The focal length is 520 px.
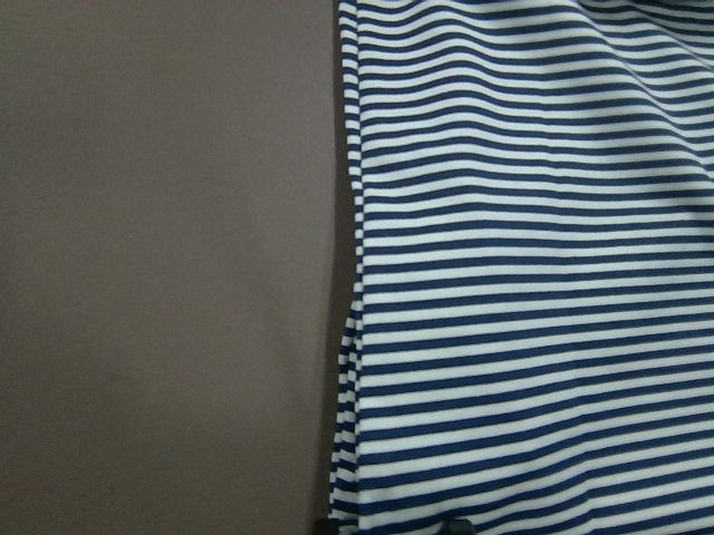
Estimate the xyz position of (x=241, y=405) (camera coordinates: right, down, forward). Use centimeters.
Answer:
(-3.9, 4.6, 17.6)

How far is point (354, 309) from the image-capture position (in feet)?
0.613

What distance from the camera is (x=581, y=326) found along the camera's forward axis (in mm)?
199

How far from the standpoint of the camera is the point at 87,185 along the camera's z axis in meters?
0.179

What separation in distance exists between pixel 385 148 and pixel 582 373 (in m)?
0.114

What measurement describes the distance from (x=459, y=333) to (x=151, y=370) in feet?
0.350

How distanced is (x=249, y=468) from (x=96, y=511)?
1.91 inches

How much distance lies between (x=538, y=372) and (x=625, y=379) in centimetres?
3.9

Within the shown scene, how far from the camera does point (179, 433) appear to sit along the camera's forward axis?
171mm

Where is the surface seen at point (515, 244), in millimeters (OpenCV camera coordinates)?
(60, -10, 197)

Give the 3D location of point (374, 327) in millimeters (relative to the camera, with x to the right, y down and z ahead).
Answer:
(6, 20, 182)

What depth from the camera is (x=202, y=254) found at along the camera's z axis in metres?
0.180

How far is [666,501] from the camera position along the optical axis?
187 mm

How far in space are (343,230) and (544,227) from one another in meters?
0.079

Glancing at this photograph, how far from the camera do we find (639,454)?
19.2cm

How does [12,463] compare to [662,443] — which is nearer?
[12,463]

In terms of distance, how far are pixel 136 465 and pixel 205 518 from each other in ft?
0.093

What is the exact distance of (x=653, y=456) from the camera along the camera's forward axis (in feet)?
0.631

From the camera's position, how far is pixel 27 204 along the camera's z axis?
174 mm
